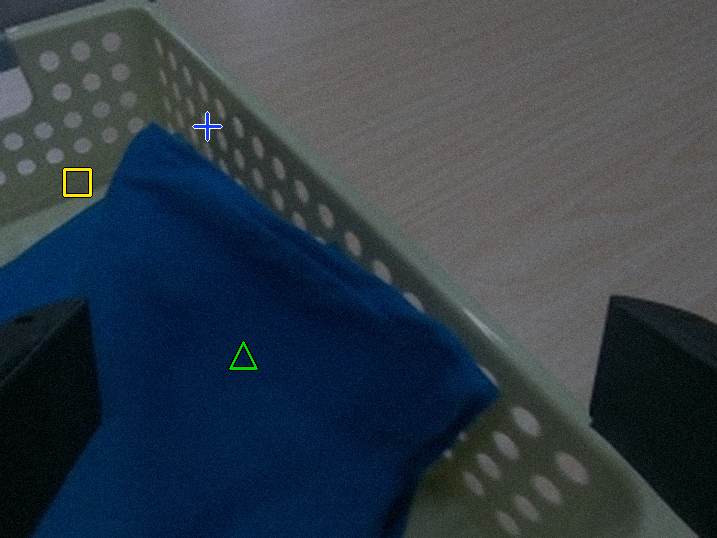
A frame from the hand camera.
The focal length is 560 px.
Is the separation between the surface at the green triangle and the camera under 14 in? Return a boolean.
true
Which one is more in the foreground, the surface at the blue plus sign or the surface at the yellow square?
The surface at the blue plus sign is nearer.
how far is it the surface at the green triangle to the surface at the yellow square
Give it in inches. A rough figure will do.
7 in or so.
